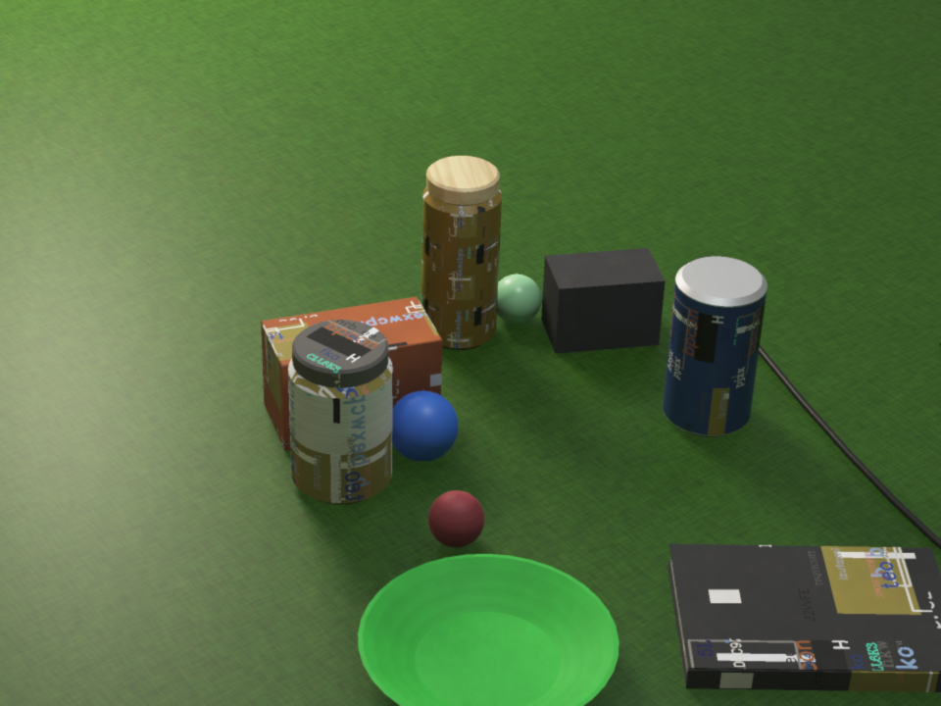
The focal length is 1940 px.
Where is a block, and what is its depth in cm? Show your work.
Location: (602, 300)
Edges: (542, 305), (662, 296)
Apparent size = √((662 − 542)² + (305 − 296)²) = 120 px
Actual size ≈ 9.6 cm
Distance from the camera = focal length × actual size ÷ apparent size = 1940 × 9.6 ÷ 120 = 155.2 cm
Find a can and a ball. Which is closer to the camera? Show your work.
Can: pixel (714, 346), depth ≈ 139.6 cm
Ball: pixel (518, 299), depth ≈ 154.1 cm
Compare the depths: 139.6 < 154.1
Closer to the camera: can
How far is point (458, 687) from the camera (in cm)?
121.0
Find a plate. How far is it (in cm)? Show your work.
Location: (487, 635)
Edges: (359, 630), (616, 630)
Apparent size = 616 − 359 = 257 px
Actual size ≈ 16.3 cm
Distance from the camera = focal length × actual size ÷ apparent size = 1940 × 16.3 ÷ 257 = 123.0 cm
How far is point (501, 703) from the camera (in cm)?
120.0
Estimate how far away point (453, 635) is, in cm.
125.0
